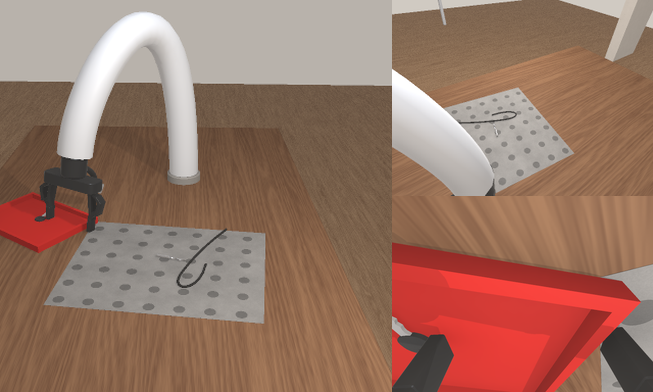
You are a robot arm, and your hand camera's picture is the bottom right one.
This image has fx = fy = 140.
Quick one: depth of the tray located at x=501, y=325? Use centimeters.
8.6 centimeters.
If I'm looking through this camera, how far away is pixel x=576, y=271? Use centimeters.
6.4 centimeters.
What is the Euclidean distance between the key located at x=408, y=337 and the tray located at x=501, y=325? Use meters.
0.065 meters.
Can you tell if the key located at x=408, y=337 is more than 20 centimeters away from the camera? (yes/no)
No.
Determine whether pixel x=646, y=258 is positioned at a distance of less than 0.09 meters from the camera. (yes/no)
Yes.
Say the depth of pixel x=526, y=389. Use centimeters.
15.7 centimeters.
